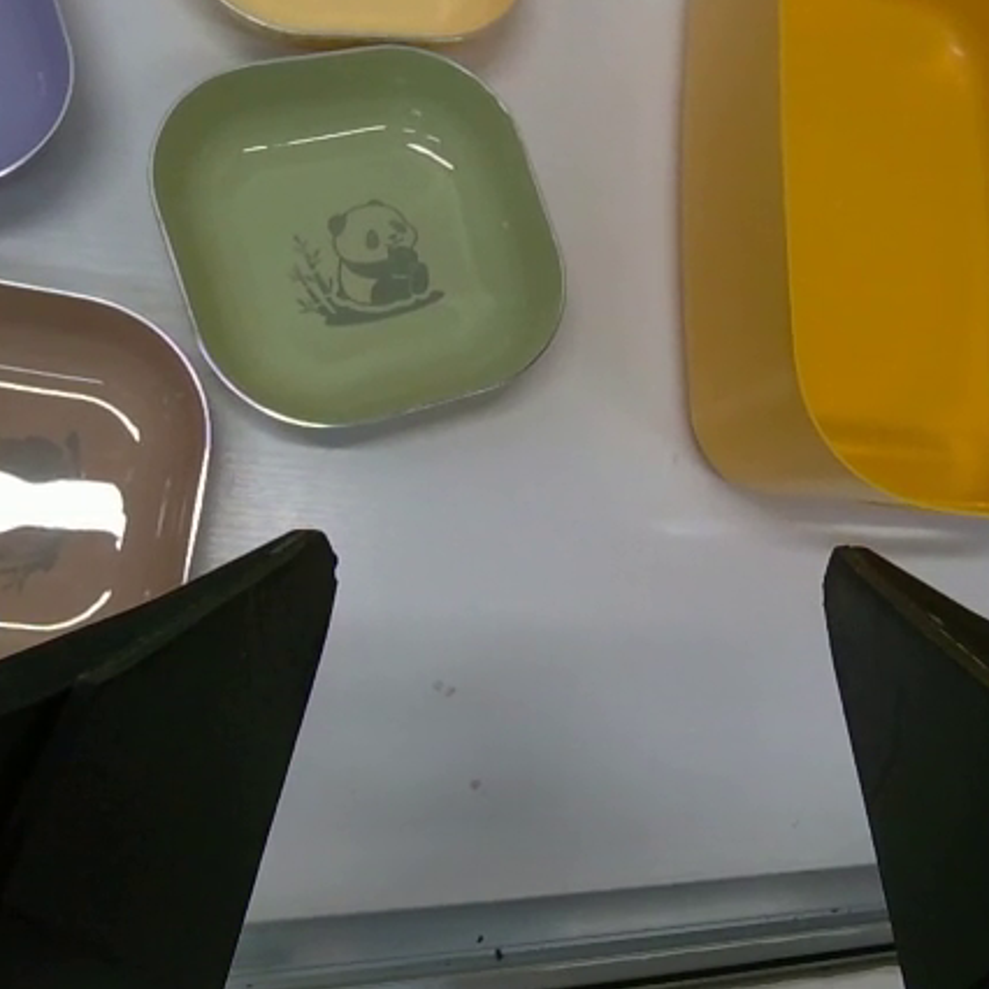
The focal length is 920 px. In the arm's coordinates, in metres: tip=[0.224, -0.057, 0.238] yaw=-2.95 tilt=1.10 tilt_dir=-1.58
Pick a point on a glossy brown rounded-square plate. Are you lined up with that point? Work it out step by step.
Glossy brown rounded-square plate: at (35, 416)
Spot straight below the gripper: (388, 589)
Gap right in the image ≈ -0.127 m
Gap up in the image ≈ 0.058 m
Image right, in the arm's axes = (cos(yaw), sin(yaw)) = (cos(-2.95), sin(-2.95)) = (-0.982, -0.190)
Image up, in the arm's axes = (-sin(yaw), cos(yaw)) = (0.190, -0.982)
Move = gap right × image right + gap up × image up = -0.127 × (-0.982, -0.190) + 0.058 × (0.190, -0.982) = (0.136, -0.033) m
Target = tip + move = (0.224, -0.057) + (0.136, -0.033) = (0.360, -0.090) m
Length of the move = √(0.136² + (-0.033)²) = 0.140 m
Lined up (within 0.02 m)? 0.140 ≥ 0.02, so no
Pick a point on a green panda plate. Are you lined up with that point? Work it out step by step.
Green panda plate: at (349, 207)
Spot straight below the gripper: (388, 589)
Gap right in the image ≈ -0.024 m
Gap up in the image ≈ 0.155 m
Image right, in the arm's axes = (cos(yaw), sin(yaw)) = (cos(-2.95), sin(-2.95)) = (-0.982, -0.190)
Image up, in the arm's axes = (-sin(yaw), cos(yaw)) = (0.190, -0.982)
Move = gap right × image right + gap up × image up = -0.024 × (-0.982, -0.190) + 0.155 × (0.190, -0.982) = (0.053, -0.148) m
Target = tip + move = (0.224, -0.057) + (0.053, -0.148) = (0.277, -0.205) m
Length of the move = √(0.053² + (-0.148)²) = 0.157 m
Lined up (within 0.02 m)? 0.157 ≥ 0.02, so no
